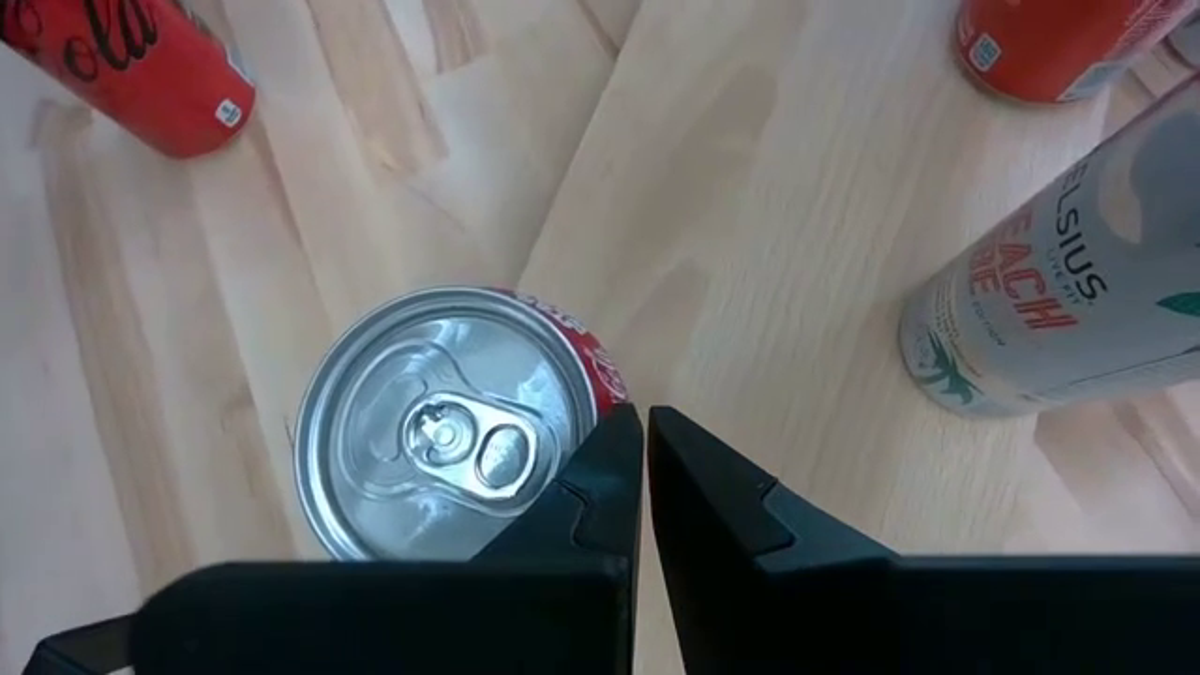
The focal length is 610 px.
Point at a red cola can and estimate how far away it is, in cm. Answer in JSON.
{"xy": [450, 441], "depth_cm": 11.5}
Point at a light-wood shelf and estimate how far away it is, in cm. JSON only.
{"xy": [788, 207], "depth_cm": 24.2}
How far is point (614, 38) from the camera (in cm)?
32.4
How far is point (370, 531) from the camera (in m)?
0.113
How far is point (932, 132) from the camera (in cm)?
24.5
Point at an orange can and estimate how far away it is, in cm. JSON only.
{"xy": [1050, 38], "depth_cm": 21.1}
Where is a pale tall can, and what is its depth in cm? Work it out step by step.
Position in the image: (1050, 282)
Endpoints: (1033, 197), (1176, 381)
Size in the image = sqrt((1176 - 1033)**2 + (381 - 197)**2) = 233 px
Actual size ~ 5.1 cm
Distance = focal length * actual size / size in the image = 610 * 5.1 / 233 = 13.4 cm
